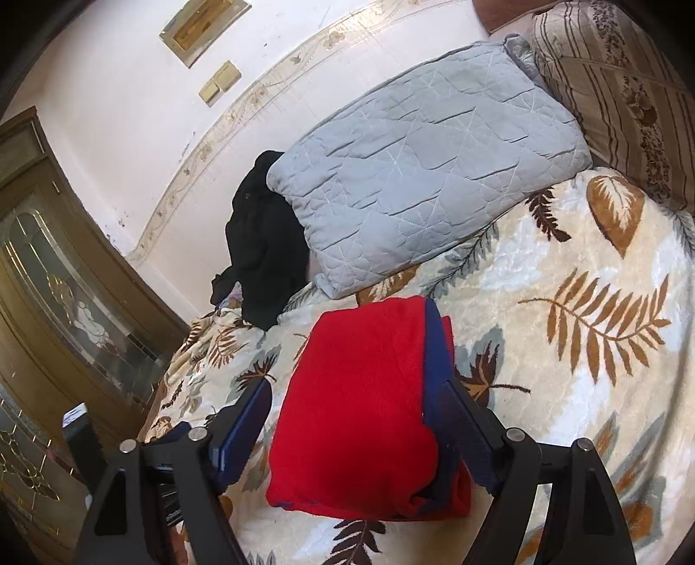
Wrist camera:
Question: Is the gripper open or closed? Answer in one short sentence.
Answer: The gripper is open.

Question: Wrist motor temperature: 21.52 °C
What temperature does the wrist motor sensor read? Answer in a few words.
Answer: 21.52 °C

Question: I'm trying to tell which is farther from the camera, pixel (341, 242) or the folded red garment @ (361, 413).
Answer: Pixel (341, 242).

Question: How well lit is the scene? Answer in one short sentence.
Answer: The room is lit well enough to see the bed and the things on it clearly.

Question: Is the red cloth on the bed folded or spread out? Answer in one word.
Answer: Folded

